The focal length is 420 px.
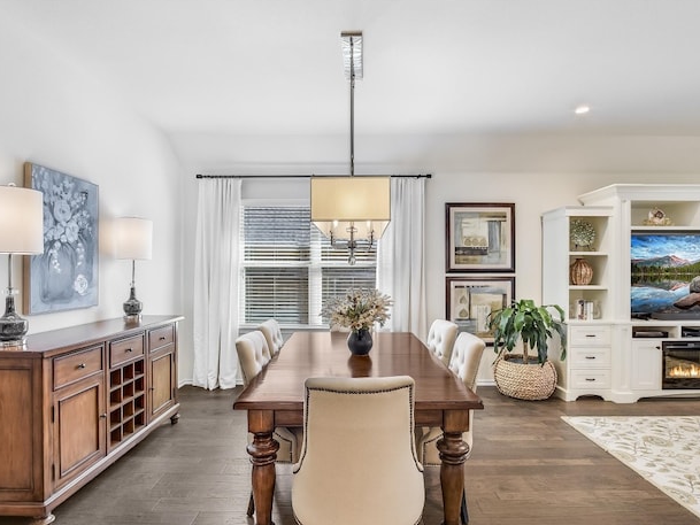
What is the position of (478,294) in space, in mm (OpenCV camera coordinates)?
(1502, 377, 4876)

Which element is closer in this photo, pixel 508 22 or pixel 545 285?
pixel 508 22

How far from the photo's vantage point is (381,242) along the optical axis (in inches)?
190

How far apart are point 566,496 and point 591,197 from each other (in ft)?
11.2

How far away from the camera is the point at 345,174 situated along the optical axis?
16.2 feet

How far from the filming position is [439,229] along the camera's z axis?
4.92 meters

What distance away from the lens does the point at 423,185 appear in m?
4.79

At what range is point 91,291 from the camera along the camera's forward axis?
10.7 feet

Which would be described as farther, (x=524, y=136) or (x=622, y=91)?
(x=524, y=136)

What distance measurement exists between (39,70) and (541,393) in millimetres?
5006

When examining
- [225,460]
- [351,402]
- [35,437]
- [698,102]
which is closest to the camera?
[351,402]

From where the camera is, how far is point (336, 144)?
15.4ft

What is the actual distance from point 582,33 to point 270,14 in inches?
76.0

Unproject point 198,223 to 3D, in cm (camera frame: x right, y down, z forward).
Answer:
(-173, -44, 481)

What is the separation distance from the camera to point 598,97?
11.8 feet

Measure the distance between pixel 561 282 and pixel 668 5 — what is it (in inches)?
108

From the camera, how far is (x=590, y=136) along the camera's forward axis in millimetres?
4571

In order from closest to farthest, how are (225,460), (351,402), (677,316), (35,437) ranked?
(351,402) → (35,437) → (225,460) → (677,316)

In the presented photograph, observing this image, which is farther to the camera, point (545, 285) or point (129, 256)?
point (545, 285)

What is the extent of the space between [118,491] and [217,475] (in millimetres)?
575

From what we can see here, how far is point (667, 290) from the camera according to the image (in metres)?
4.49

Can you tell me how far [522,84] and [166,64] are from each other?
8.98 feet

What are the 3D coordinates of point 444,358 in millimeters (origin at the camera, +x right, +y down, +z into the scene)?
(681, 698, 3014)
